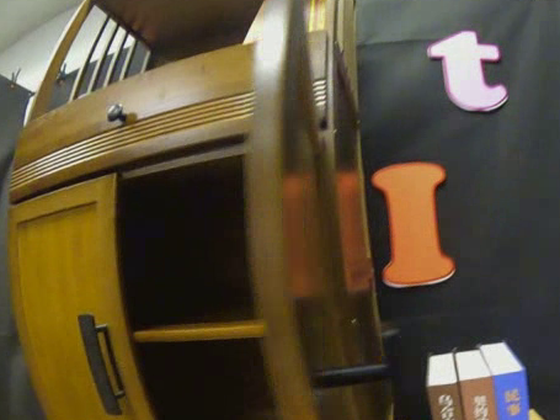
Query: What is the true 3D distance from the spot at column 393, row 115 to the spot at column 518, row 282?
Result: Just about 59.7 centimeters.
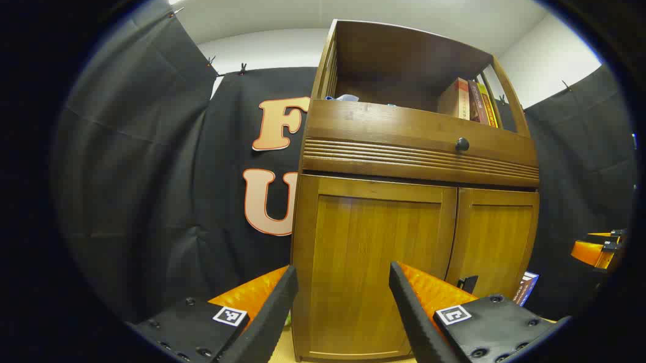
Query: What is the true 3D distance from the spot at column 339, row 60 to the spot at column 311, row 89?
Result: Just about 28.7 centimeters.
